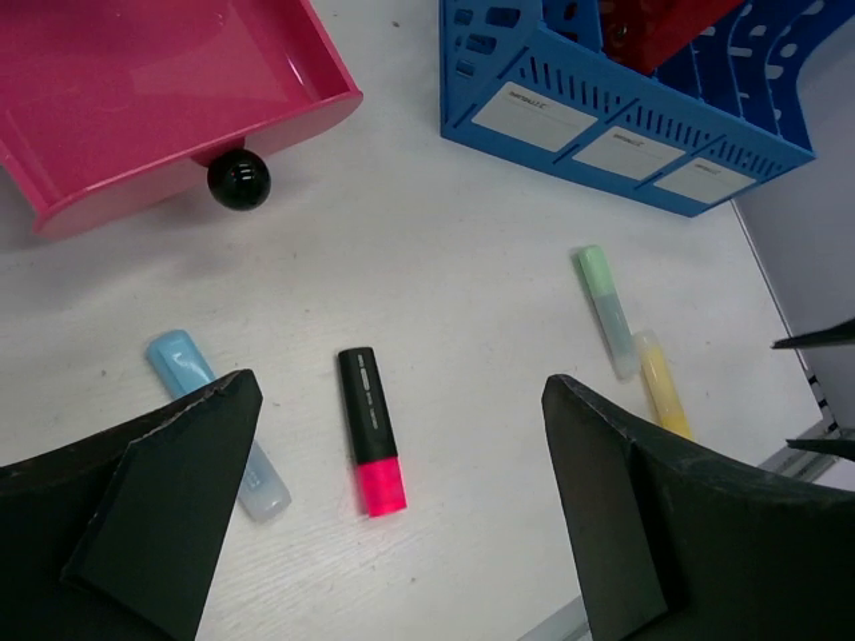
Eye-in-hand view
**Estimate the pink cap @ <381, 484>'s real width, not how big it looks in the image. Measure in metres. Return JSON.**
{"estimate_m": 0.024}

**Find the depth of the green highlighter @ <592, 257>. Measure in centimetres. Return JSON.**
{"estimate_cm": 45.7}

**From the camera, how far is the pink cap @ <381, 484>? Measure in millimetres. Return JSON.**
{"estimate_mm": 318}

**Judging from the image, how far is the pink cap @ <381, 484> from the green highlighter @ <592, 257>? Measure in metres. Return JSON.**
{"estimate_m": 0.273}

